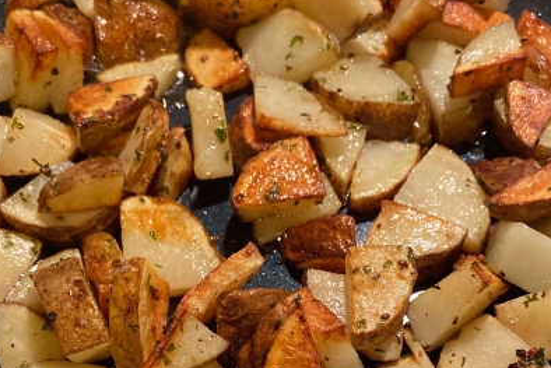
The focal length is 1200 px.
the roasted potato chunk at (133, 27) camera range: 17.6in
